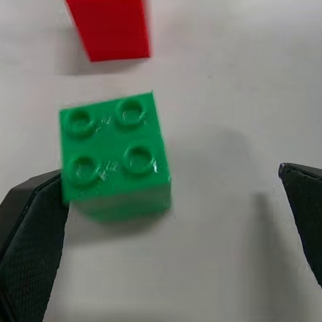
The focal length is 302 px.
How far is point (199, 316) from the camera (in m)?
0.10
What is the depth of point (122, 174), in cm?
8.7
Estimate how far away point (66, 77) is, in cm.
13.6
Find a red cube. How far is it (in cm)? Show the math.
Pixel: (107, 17)
Edges: (72, 20), (147, 15)
Span in the image = sqrt((147 - 72)^2 + (20 - 15)^2) = 75 px
Actual span ≈ 3.0 cm
Depth = focal length * actual span / span in the image = 302 * 3.0 / 75 = 12.1 cm
